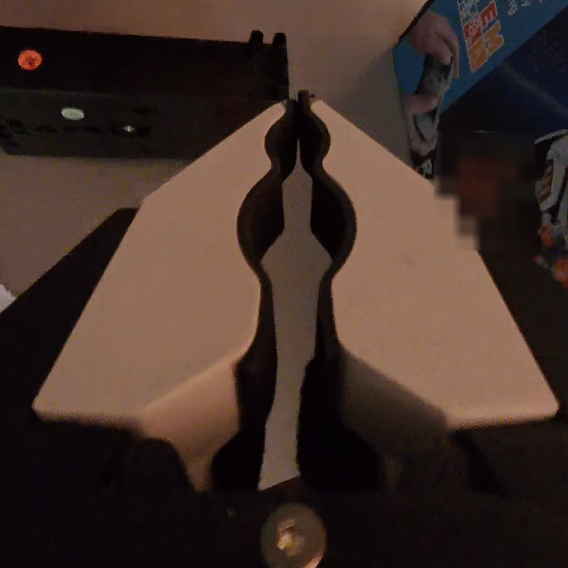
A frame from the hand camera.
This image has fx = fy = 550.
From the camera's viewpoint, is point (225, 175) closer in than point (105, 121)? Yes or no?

Yes.

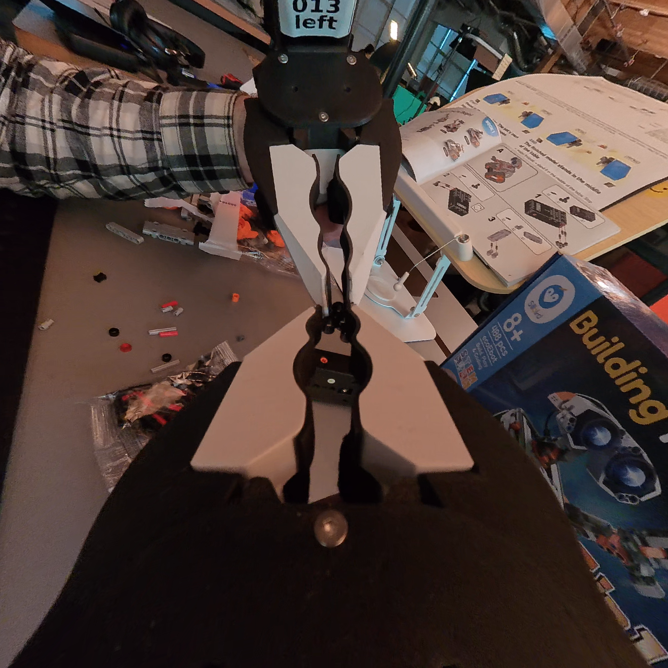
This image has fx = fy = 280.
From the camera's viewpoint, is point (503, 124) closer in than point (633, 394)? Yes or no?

No.

